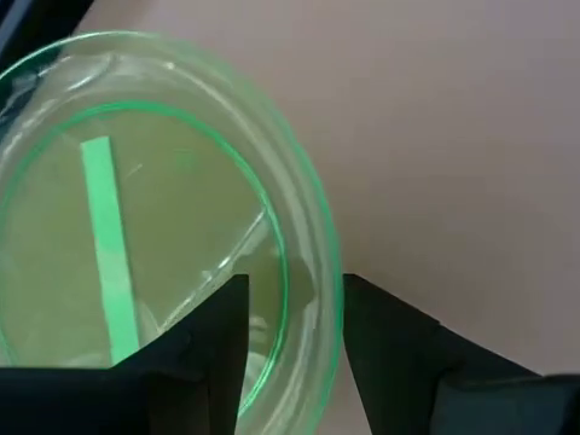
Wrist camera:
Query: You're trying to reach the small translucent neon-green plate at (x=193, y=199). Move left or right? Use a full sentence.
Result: From the hand's current position, the small translucent neon-green plate at (x=193, y=199) is to the left.
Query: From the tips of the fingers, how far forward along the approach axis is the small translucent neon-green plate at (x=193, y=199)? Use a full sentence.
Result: In the gripper's forward direction, the gap from the tips to the small translucent neon-green plate at (x=193, y=199) measures 2.3 centimetres.
